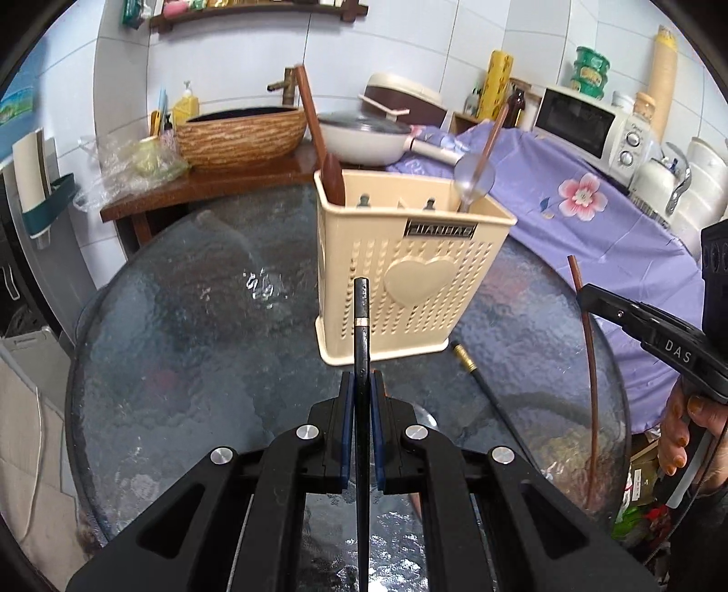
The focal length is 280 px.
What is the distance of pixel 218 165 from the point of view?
0.564 m

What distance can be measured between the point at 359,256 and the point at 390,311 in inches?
2.57

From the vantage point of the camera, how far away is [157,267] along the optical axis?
0.320 meters

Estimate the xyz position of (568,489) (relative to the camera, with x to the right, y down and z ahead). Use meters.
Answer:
(0.204, 0.182, 0.174)

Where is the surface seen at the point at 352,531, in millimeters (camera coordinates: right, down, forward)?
(-8, 163, 153)

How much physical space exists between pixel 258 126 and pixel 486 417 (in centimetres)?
69.6

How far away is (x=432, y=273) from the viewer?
199 millimetres

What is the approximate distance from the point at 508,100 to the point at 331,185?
1.088 meters

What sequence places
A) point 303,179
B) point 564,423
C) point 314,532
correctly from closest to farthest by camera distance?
point 314,532 < point 564,423 < point 303,179

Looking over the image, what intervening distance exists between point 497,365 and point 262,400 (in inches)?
9.64

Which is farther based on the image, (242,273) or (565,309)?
(565,309)

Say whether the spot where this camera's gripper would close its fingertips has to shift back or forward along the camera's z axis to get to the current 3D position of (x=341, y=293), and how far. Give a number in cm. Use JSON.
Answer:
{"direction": "forward", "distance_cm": 6.4}

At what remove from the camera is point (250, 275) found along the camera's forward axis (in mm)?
332

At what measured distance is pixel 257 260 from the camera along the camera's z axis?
0.355 m

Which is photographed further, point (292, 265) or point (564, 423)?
point (292, 265)

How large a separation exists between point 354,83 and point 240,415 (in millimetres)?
1138

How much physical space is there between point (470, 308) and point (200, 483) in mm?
346

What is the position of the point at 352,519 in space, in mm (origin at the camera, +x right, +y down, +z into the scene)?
(-8, 155, 160)

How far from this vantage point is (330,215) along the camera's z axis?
0.148m

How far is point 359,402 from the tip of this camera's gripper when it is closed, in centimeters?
2.2

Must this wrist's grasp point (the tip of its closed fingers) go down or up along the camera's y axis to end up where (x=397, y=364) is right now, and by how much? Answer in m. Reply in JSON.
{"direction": "down", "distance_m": 0.022}

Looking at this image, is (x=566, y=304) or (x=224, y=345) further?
(x=566, y=304)

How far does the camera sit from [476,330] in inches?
12.45

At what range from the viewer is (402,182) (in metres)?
0.212

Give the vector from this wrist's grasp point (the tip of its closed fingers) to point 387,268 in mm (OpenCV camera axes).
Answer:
(17, -60, 54)

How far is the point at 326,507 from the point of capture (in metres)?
0.165

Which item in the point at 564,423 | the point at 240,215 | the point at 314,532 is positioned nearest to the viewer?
the point at 314,532
